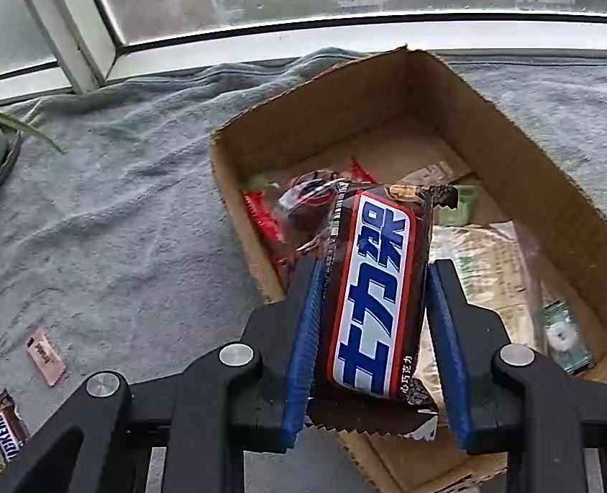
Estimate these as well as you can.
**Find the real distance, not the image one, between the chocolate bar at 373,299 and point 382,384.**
About 0.022 meters.

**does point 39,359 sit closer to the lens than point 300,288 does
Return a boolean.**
False

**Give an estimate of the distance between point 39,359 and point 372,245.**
About 0.299 meters.

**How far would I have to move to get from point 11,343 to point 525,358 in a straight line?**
About 0.372 meters.

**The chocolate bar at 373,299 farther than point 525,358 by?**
About 0.034 meters.

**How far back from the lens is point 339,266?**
About 0.114 meters.

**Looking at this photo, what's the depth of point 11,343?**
About 0.305 meters.

